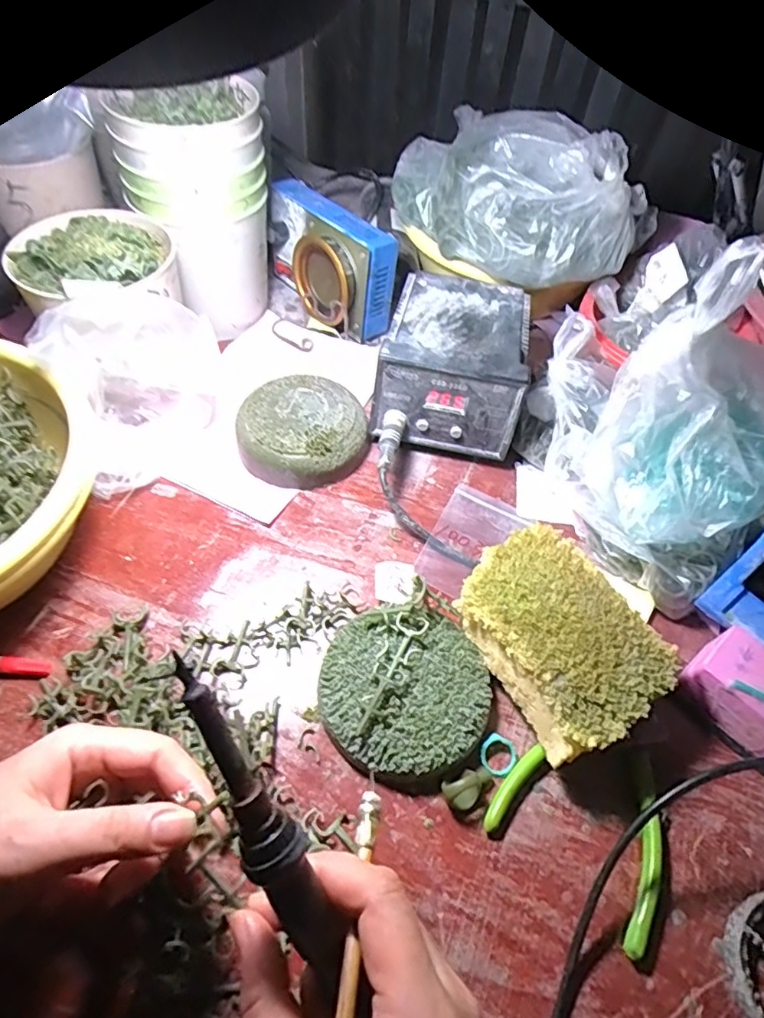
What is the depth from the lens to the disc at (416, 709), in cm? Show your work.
Opposite edges: (409, 603), (409, 794)
True span across the line of sight: about 11.8 cm
Apparent span = 794 - 603 = 191 px
Focal length: about 550 px
Distance = focal length * true span / apparent span = 550 * 11.8 / 191 = 34.0 cm
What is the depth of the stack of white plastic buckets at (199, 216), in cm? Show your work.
Opposite edges: (187, 86), (221, 341)
True span across the line of sight: about 22.4 cm
Apparent span = sqrt((221 - 187)^2 + (341 - 86)^2) = 257 px
Distance = focal length * true span / apparent span = 550 * 22.4 / 257 = 47.9 cm
